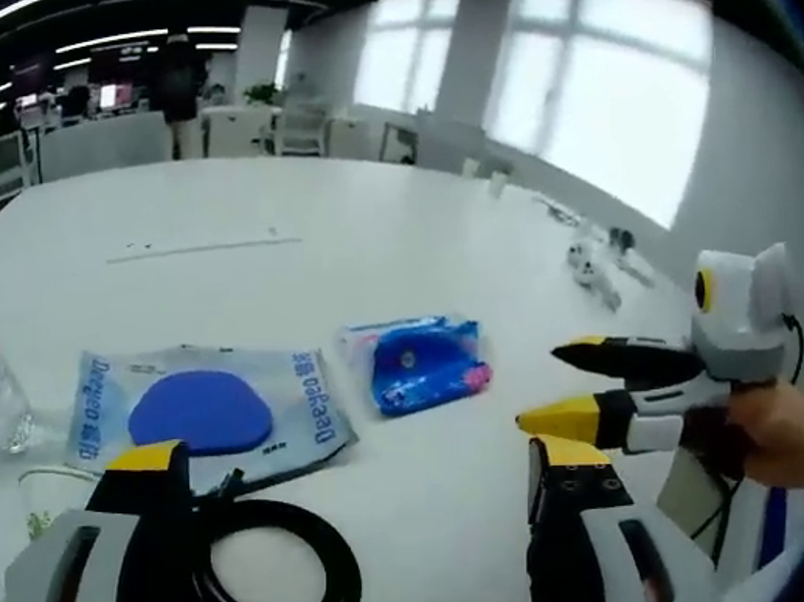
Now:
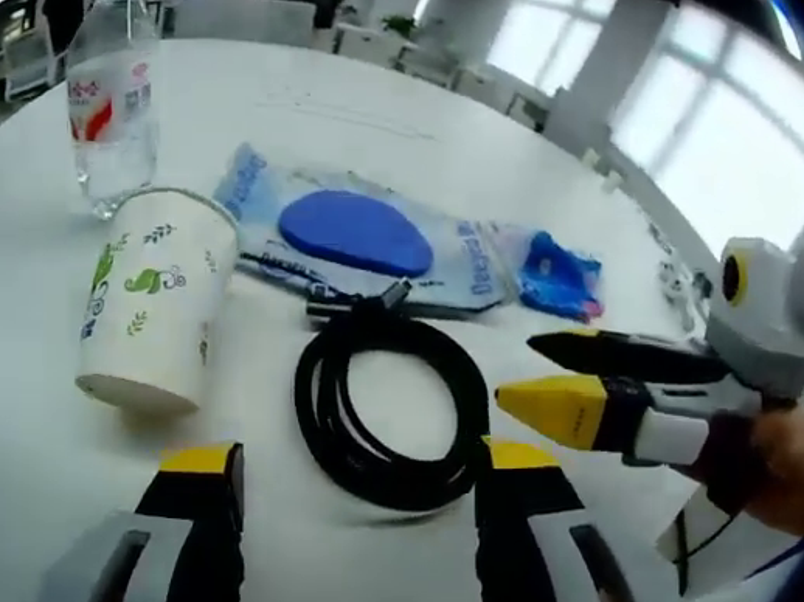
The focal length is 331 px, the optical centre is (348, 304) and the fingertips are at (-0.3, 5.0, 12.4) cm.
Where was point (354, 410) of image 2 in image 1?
[225, 590]
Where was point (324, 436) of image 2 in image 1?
out of view
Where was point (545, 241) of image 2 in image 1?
[397, 338]
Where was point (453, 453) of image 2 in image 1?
out of view
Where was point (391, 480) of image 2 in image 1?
out of view
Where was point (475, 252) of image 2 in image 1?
[314, 392]
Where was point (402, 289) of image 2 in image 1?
[234, 479]
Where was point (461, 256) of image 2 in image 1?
[303, 401]
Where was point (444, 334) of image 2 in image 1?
[288, 503]
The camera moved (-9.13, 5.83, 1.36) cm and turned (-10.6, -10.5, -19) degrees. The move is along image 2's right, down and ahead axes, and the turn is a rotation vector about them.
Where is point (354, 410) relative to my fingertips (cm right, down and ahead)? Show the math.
Match in image 1: (225, 590)
Lens distortion: too large to triangulate
Estimated depth ≈ 14.7 cm
Right of the camera ≈ 0.3 cm
Down from the camera ≈ 4.9 cm
Offset = (right, down, depth) − fingertips = (0.3, 4.9, 14.7) − (-0.3, 5.0, 12.4) = (0.6, -0.1, 2.3) cm
Between the fingers? no
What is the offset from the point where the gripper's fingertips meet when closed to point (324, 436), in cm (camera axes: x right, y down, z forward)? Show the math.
Match in image 1: out of view, so can't triangulate
Estimated depth ≈ 13.5 cm
Right of the camera ≈ -1.0 cm
Down from the camera ≈ 5.7 cm
Offset = (right, down, depth) − fingertips = (-1.0, 5.7, 13.5) − (-0.3, 5.0, 12.4) = (-0.7, 0.7, 1.1) cm
Between the fingers? maybe
